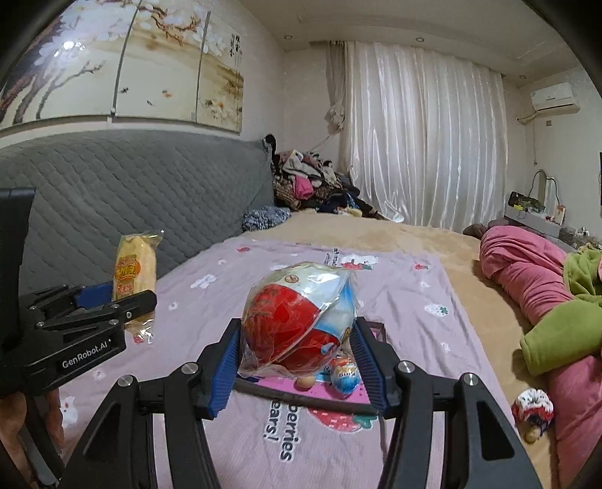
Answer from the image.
[request] Distance from camera: which is greater, the point at 467,410 or the point at 256,74?
A. the point at 256,74
B. the point at 467,410
[reply] A
[request] Okay, the point at 368,84 versus the point at 283,140: which one's closer to the camera?
A. the point at 283,140
B. the point at 368,84
[reply] B
[request] Depth of the point at 368,310 from the viewer?
A. 0.14 m
B. 0.29 m
C. 0.58 m
[reply] C
[request] i need the depth for the point at 425,161
A. 2.14 m
B. 1.50 m
C. 0.74 m
D. 1.05 m
[reply] A
[request] Work out how far the point at 319,85 is from the camera's viewpoint.
A. 2.23 m
B. 1.15 m
[reply] A
[request] Kindly provide the distance between the point at 368,310 and the point at 319,85.
A. 1.55 m
B. 2.85 m
[reply] B
